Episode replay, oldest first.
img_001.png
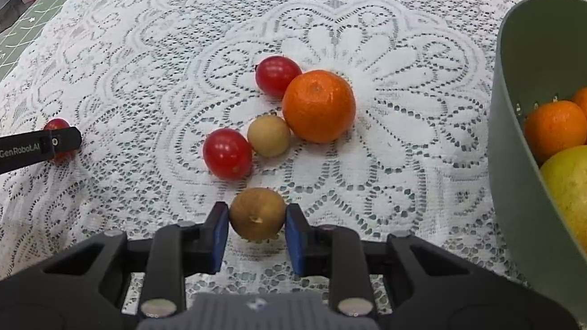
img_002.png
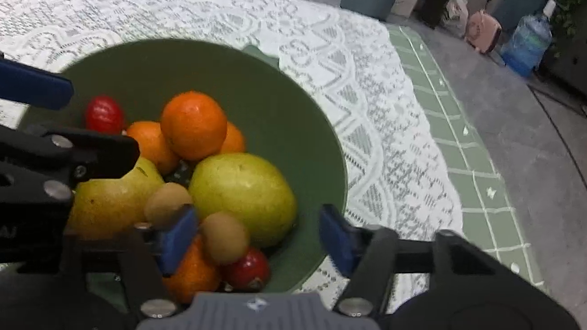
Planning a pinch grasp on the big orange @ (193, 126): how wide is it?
I'd estimate 41 mm.
